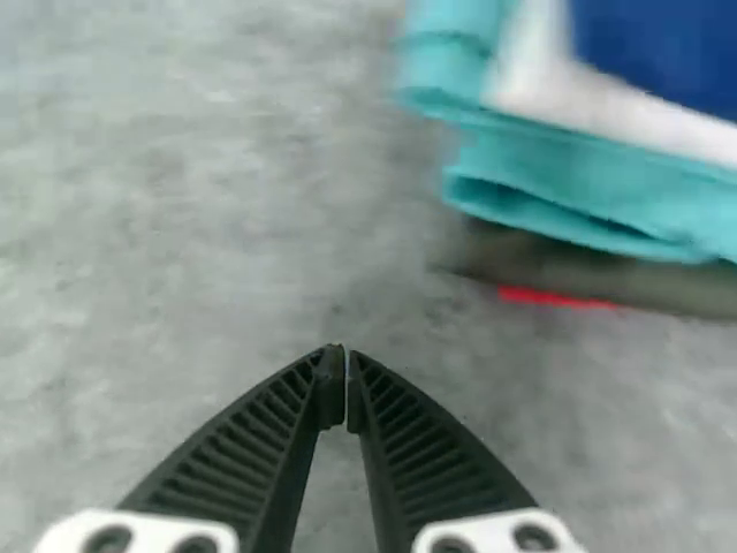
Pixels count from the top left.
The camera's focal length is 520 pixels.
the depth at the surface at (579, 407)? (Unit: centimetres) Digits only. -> 14.0
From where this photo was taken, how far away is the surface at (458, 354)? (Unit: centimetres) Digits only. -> 13.9
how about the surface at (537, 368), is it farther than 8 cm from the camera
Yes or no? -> Yes.
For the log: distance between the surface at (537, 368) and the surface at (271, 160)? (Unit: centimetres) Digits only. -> 9.1
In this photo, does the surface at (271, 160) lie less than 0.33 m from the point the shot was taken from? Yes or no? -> Yes.
